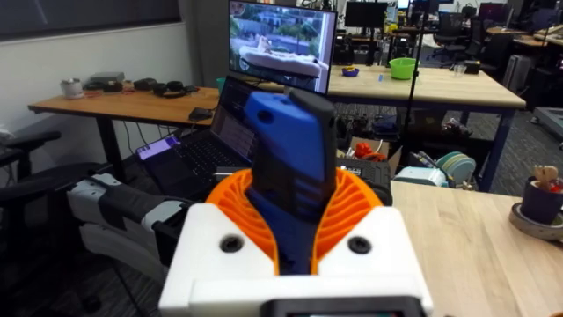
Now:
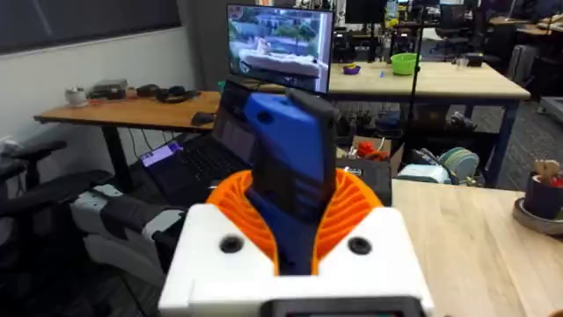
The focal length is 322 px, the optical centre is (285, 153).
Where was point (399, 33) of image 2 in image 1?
[398, 38]
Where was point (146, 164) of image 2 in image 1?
[142, 157]
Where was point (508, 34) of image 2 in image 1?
[504, 44]
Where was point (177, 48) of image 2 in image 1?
[176, 44]
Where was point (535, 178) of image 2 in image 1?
[533, 183]
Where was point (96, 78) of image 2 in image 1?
[92, 70]
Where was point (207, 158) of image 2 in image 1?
[205, 153]
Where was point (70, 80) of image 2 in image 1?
[66, 71]
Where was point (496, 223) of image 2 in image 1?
[493, 226]
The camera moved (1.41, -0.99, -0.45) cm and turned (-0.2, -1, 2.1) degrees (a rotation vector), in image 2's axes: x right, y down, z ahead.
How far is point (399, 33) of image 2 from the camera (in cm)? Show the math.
Match in image 1: (398, 38)
Lens distortion: small
With the camera's turn undone = (398, 38) rotated by (0.2, 1, -2.1) degrees = (400, 32)
Disparity in x = 400 − 399 = 1 px, too small to triangulate
Depth by eye ≈ 277.2 cm
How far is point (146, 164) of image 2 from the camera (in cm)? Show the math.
Match in image 1: (142, 157)
Lens distortion: small
With the camera's turn undone = (142, 157) rotated by (0.2, 1, -2.1) degrees = (149, 161)
Disparity in x = 149 − 146 = 3 px, too small to triangulate
Depth by eye ≈ 107.2 cm
